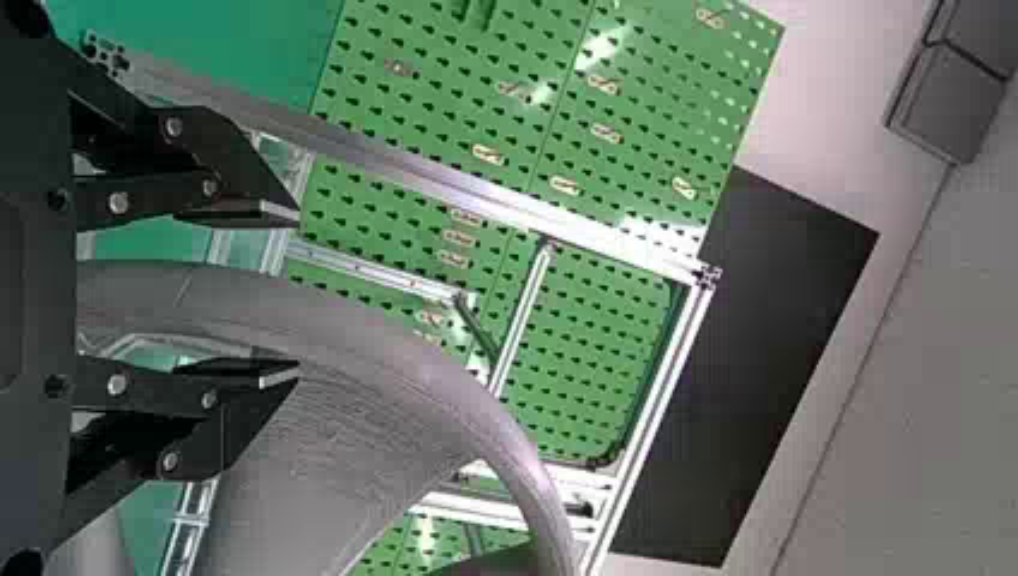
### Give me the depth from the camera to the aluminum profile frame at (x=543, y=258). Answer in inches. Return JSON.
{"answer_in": 30.5}

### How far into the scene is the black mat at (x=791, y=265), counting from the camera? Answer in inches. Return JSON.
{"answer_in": 60.2}

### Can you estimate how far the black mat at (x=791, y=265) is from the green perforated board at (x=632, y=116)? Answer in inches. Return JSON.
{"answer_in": 27.6}

